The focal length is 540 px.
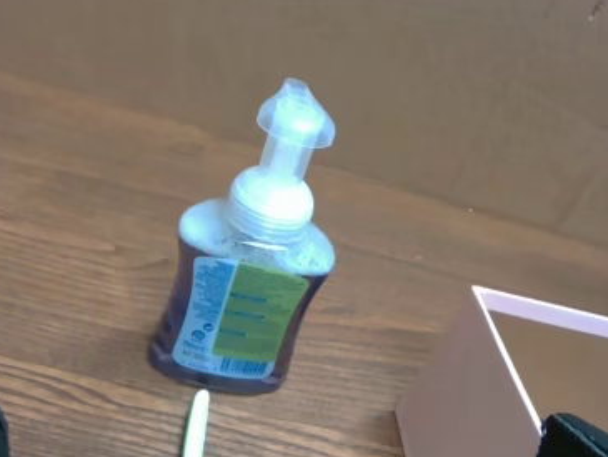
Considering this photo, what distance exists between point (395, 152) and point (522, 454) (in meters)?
0.440

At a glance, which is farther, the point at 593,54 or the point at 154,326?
the point at 593,54

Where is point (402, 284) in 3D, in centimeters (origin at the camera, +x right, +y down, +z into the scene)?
(8.3, 4.8, 46.5)

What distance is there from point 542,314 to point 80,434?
24.6 cm

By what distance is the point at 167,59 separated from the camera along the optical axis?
0.561 metres

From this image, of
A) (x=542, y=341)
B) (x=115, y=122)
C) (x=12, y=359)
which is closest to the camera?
(x=12, y=359)

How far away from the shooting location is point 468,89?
0.578 meters

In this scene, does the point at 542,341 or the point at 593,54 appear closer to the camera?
the point at 542,341

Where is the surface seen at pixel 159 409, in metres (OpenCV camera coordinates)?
(-0.078, 0.096, 0.283)

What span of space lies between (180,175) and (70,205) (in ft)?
0.388

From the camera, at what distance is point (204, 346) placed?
285 mm

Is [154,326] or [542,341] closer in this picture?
[542,341]

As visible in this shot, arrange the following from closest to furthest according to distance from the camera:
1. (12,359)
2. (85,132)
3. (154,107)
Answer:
(12,359), (85,132), (154,107)

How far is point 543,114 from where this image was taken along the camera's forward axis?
592 mm

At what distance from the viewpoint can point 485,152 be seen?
615 mm

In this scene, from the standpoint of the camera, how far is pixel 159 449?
0.864 ft

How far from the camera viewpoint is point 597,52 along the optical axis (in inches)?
21.97

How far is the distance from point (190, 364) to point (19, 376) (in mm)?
89

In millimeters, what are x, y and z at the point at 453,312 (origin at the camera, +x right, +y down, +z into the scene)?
(124, 70, 453)

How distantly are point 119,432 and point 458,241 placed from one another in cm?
40.5

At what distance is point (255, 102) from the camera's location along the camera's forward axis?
1.917 feet

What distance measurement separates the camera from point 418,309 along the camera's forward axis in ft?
1.447
